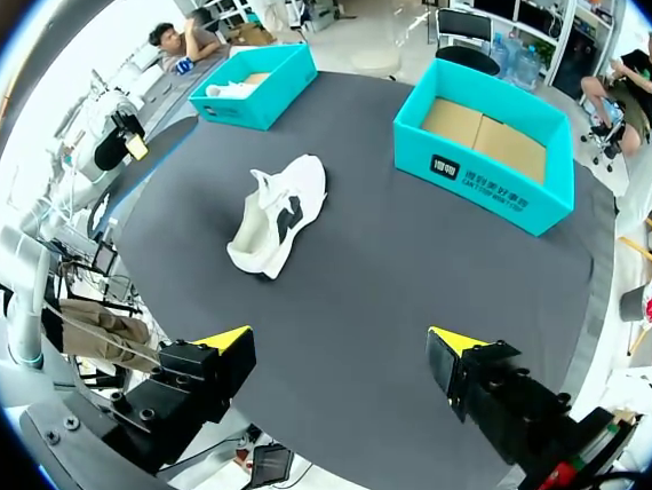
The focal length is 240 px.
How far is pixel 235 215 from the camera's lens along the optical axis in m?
0.581

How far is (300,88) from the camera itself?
668 millimetres

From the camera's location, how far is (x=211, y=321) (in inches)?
20.12

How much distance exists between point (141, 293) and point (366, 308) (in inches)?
28.21

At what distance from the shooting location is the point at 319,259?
486 millimetres

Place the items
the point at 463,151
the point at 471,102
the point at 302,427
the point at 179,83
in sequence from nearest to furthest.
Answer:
the point at 463,151
the point at 302,427
the point at 471,102
the point at 179,83

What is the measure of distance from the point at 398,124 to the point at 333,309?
36.4 cm

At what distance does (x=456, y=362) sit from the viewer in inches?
2.87

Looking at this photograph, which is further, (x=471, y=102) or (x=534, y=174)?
(x=471, y=102)

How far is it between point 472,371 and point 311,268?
430 mm

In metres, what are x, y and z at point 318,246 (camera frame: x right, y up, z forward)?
(-0.015, -0.004, 0.495)

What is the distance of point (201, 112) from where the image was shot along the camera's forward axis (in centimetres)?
72.7

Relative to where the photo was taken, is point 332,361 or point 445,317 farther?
point 332,361

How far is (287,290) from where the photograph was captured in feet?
1.589

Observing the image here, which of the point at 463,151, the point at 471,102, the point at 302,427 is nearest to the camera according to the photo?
the point at 463,151

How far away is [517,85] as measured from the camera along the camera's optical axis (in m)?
1.282

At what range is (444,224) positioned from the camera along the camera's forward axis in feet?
1.438

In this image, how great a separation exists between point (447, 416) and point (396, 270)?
312mm

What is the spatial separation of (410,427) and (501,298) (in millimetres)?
306

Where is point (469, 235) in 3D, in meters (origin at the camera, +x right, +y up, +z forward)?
(0.285, 0.019, 0.418)

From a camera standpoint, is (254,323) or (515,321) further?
(254,323)

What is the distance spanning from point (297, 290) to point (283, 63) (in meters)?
0.628

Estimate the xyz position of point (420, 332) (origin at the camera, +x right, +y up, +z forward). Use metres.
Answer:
(0.170, -0.160, 0.393)
